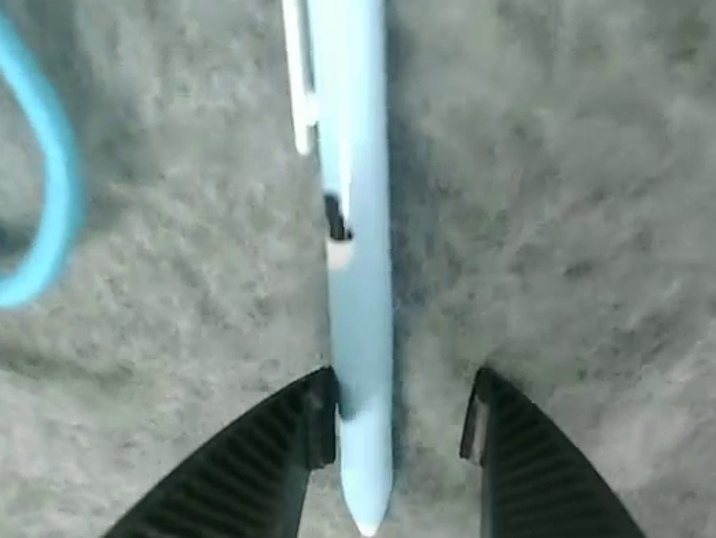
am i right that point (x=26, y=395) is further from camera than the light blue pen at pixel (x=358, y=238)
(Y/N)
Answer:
Y.
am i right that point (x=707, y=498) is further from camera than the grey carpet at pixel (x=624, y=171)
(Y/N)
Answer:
Y.
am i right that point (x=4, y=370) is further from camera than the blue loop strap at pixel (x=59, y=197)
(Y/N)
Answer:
Y.
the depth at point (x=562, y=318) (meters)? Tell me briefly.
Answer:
Point (x=562, y=318) is at a depth of 0.11 m.
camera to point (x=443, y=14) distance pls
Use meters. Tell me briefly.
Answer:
Point (x=443, y=14) lies at roughly 0.09 m from the camera.
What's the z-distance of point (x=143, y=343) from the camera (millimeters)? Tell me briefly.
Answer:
Point (x=143, y=343) has a depth from the camera of 126 mm.
